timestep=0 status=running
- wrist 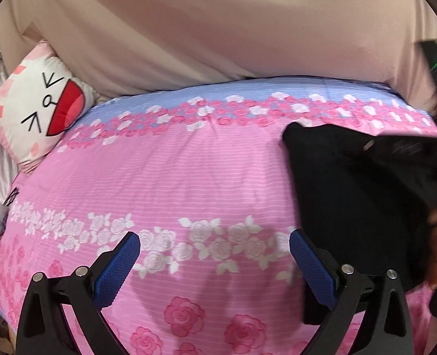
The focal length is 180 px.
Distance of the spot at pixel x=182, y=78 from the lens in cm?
about 44.9 centimetres
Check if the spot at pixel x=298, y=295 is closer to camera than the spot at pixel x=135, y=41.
yes
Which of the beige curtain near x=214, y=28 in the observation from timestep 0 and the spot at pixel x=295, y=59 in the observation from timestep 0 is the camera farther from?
the spot at pixel x=295, y=59 in the observation from timestep 0
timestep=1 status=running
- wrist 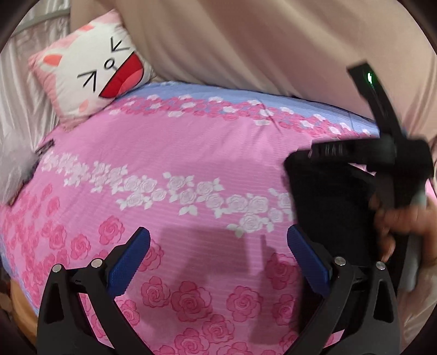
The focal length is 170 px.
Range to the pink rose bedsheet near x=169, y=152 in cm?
about 27.8 centimetres
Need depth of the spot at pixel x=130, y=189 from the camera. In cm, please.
about 21.9 centimetres
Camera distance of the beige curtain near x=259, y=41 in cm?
about 32.6 centimetres
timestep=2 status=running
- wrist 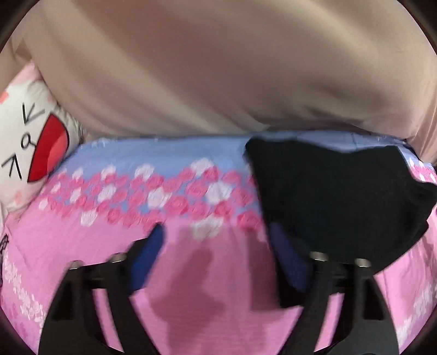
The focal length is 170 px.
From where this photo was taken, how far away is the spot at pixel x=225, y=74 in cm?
about 20.4 centimetres
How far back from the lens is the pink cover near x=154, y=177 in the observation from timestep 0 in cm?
about 26.0 centimetres
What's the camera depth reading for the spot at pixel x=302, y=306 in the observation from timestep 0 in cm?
about 12.7 centimetres
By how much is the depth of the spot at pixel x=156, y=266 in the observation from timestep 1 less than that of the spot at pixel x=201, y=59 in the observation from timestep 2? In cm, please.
3.7 centimetres
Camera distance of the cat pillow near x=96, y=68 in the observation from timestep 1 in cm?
about 32.6 centimetres
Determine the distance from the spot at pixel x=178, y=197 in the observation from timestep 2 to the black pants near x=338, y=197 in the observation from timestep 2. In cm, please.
about 22.7 centimetres
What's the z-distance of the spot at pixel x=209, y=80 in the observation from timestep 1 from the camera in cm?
about 49.9 centimetres
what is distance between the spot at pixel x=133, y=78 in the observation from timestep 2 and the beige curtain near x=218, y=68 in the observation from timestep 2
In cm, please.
about 15.3 centimetres
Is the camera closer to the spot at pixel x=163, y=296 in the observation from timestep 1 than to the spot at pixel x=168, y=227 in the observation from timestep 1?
yes
